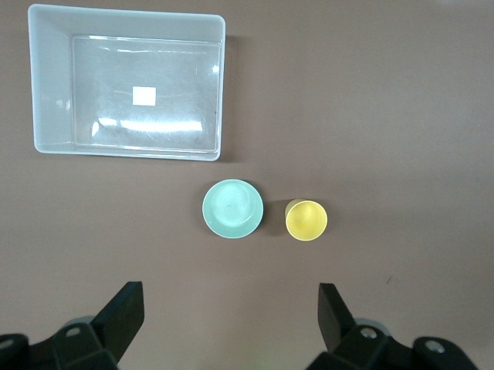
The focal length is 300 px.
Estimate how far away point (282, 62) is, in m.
0.597
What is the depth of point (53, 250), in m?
0.638
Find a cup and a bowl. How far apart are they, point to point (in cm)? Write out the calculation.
Cup: at (306, 220), depth: about 60.2 cm
Bowl: at (232, 209), depth: about 63.5 cm
Gap in the image plane: about 15.2 cm
Depth gap = 63.5 - 60.2 = 3.3 cm
Straight-line distance = sqrt(gap in the image plane^2 + depth gap^2) = sqrt(15.2^2 + 3.3^2) = 15.6 cm
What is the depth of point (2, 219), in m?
0.626
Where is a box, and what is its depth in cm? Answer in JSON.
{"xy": [49, 92], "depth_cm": 54.0}
